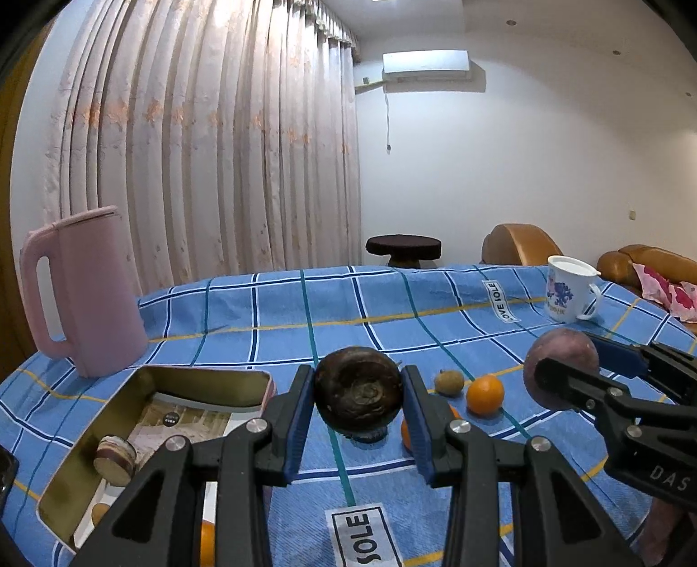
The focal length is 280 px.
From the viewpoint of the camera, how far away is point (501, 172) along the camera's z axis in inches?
82.92

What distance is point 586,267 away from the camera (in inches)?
13.93

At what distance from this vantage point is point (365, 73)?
2.207 m

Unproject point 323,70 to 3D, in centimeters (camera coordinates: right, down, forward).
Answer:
(-21.0, -173.8, 176.5)

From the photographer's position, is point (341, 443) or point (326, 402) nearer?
point (326, 402)

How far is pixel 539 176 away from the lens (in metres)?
1.965

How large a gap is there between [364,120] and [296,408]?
9.323 ft

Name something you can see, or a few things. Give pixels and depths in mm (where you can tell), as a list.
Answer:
- short round brown-and-cream slice (114, 453)
- open gold-coloured rectangular tin (208, 379): 216 mm
- tall pink plastic jug (81, 293)
- small brownish-green fruit (449, 382): 237 mm
- blue checked tablecloth (280, 307): 399 mm

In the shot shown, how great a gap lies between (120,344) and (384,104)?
109.88 inches

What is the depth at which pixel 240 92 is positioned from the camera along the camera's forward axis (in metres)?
1.115

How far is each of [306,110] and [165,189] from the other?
120.2 centimetres

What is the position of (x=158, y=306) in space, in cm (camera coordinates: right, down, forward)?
(-31.9, 3.2, 38.7)

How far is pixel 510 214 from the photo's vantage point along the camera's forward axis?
219.4cm

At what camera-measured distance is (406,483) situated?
15.2cm

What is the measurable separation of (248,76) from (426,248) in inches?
66.95

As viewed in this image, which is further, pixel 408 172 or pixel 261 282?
pixel 408 172

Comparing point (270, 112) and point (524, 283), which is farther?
point (270, 112)

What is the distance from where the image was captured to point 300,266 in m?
1.836
